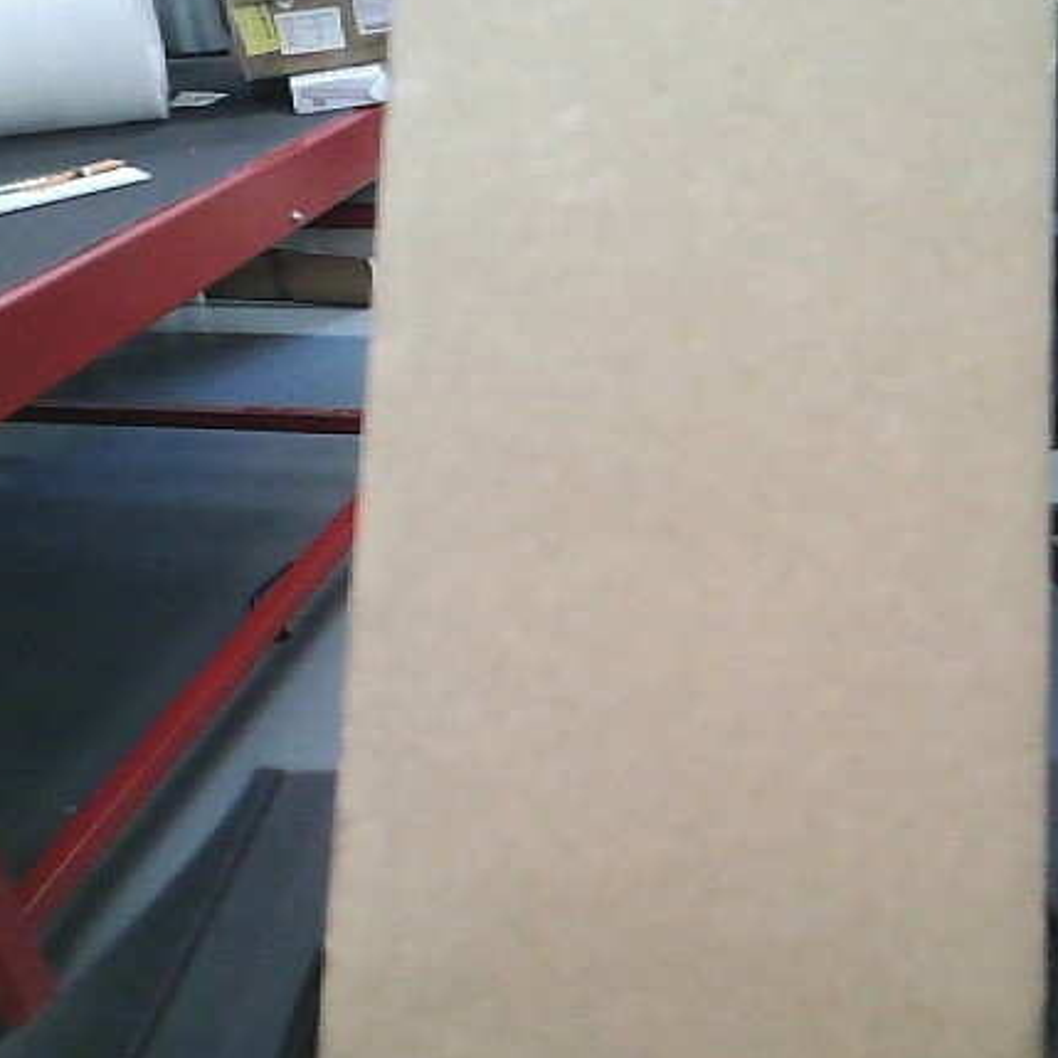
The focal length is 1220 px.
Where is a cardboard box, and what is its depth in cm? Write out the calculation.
Position in the image: (694, 556)
Edges: (355, 548), (1045, 556)
Size in pixels = √((1045 − 355)² + (556 − 548)²) = 690 px
Actual size ≈ 4.6 cm
Depth = focal length × actual size ÷ size in pixels = 1220 × 4.6 ÷ 690 = 8.1 cm
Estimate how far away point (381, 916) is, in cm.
7.9
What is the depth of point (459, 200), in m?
0.085
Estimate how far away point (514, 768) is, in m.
0.082
